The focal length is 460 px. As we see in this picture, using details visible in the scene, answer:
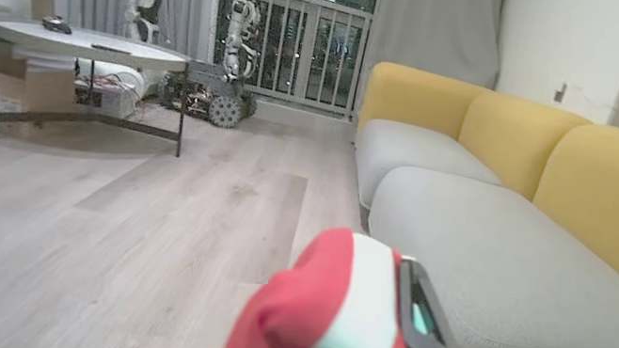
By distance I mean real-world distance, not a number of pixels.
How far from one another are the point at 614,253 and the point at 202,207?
144.6 centimetres

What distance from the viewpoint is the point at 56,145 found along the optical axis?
2.31 meters

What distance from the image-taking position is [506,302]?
30.68 inches

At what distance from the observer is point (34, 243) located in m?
1.44

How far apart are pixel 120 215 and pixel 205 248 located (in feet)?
1.10

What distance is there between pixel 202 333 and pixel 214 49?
3028 millimetres

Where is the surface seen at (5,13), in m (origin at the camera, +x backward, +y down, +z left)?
(-2.349, -0.704, 1.328)

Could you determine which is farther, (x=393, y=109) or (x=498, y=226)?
(x=393, y=109)

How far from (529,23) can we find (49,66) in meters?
2.71

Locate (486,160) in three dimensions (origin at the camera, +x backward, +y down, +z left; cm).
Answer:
(-225.0, -6.6, -87.9)

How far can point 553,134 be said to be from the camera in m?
1.74

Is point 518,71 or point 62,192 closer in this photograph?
point 62,192

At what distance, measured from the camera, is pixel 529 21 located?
9.788 ft

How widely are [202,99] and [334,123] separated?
3.533 ft

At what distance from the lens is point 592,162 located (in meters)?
1.41

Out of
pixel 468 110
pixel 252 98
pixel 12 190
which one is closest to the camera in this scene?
pixel 12 190

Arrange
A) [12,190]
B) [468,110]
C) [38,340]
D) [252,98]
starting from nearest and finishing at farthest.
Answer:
[38,340]
[12,190]
[468,110]
[252,98]

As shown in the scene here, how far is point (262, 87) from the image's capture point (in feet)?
13.63

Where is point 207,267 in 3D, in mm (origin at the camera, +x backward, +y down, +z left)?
(-1471, 285, 298)

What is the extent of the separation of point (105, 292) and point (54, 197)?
65.7 centimetres

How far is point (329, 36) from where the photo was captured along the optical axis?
3.98 metres

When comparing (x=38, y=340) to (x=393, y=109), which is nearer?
(x=38, y=340)

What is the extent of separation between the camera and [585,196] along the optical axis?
1.39 m
